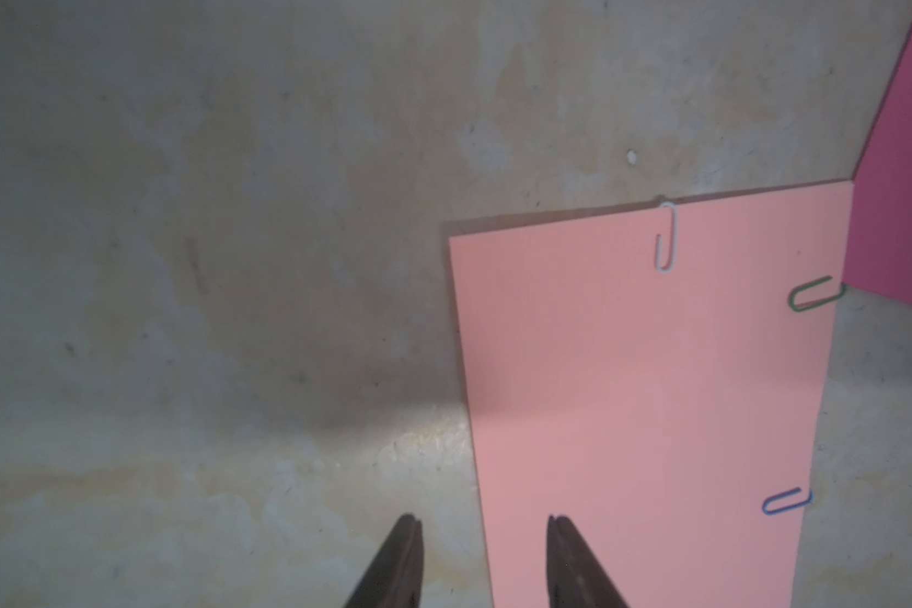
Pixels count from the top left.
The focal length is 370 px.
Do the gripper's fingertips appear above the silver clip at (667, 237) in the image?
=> Nope.
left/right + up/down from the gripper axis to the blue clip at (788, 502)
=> The alignment correction needed for the blue clip at (788, 502) in the tool frame is 13.9 cm to the right and 5.2 cm down.
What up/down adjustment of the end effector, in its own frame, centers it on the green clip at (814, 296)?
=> The TCP, moving up or down in gripper coordinates to center on the green clip at (814, 296), needs to go 3.4 cm up.
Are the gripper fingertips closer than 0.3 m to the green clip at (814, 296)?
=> yep
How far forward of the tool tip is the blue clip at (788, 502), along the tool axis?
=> 4.9 cm from the fingertips.
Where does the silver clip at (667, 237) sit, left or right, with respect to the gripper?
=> Right.
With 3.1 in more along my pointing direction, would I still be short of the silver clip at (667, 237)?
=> nope
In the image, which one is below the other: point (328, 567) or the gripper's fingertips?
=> Point (328, 567) appears below the gripper's fingertips in the image.
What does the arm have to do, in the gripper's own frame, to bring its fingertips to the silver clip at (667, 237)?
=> Move 6.3 cm to the right, 5.6 cm up and 5.7 cm forward.
